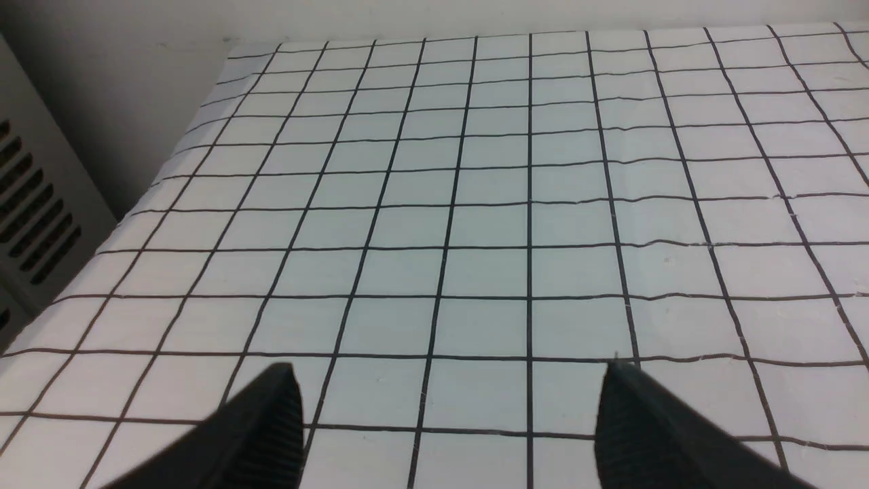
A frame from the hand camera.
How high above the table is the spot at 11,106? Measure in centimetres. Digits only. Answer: 2.9
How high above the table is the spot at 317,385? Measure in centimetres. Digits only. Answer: 0.0
